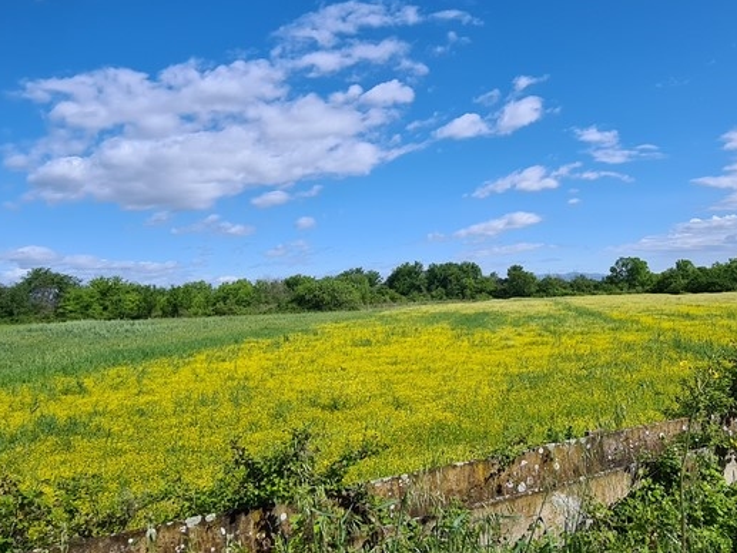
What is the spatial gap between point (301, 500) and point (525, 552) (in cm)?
145

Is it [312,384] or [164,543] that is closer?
[164,543]

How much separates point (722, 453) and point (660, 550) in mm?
2470

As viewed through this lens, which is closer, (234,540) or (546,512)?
(234,540)

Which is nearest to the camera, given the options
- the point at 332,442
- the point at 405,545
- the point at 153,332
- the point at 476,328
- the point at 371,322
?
the point at 405,545

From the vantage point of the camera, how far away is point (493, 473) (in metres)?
4.94

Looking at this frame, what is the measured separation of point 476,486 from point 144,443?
325 inches

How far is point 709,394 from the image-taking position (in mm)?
6012

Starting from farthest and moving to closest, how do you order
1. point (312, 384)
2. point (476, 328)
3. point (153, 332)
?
point (153, 332) > point (476, 328) > point (312, 384)

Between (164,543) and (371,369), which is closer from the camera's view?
(164,543)

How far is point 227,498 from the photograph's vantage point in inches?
170

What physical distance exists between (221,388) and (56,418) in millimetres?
3803

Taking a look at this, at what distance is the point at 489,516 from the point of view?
3.97 m

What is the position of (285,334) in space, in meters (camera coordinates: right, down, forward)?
(-3.86, 2.96, 31.45)

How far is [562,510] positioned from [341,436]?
243 inches

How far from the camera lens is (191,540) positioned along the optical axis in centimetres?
394

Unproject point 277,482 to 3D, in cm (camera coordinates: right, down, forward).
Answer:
(-55, 137, 414)

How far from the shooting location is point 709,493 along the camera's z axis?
177 inches

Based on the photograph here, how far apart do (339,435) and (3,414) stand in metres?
9.12

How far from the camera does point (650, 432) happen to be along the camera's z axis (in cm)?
549

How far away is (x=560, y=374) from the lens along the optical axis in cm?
1452

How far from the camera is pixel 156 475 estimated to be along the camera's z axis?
9.48m

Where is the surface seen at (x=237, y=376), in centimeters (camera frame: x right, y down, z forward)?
(-369, 301, 1871)
